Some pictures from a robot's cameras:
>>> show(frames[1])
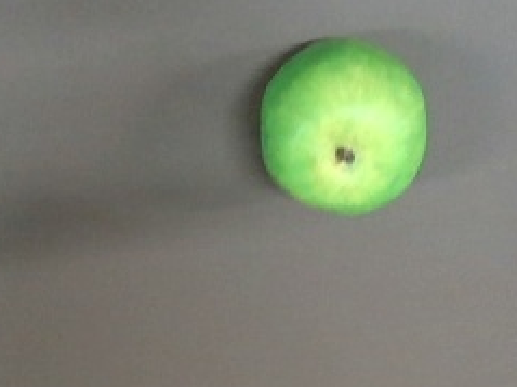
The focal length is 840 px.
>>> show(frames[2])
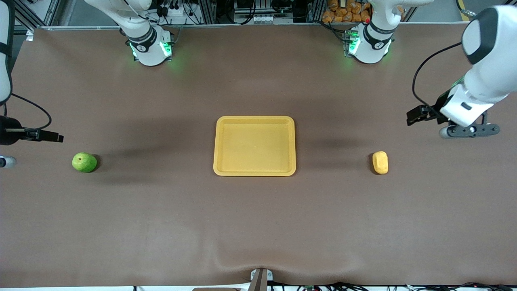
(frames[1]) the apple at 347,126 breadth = 0.076 metres.
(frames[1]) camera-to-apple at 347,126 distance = 0.369 metres.
